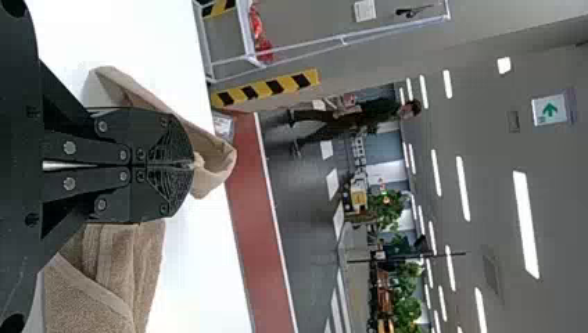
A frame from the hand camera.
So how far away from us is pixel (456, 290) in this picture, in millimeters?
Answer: 7612
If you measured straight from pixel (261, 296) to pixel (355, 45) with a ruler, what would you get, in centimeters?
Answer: 207.0
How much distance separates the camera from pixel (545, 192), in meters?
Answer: 3.006
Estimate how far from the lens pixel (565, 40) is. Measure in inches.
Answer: 81.3
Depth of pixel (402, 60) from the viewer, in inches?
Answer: 72.8
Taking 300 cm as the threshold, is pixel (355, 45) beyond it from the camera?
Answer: no
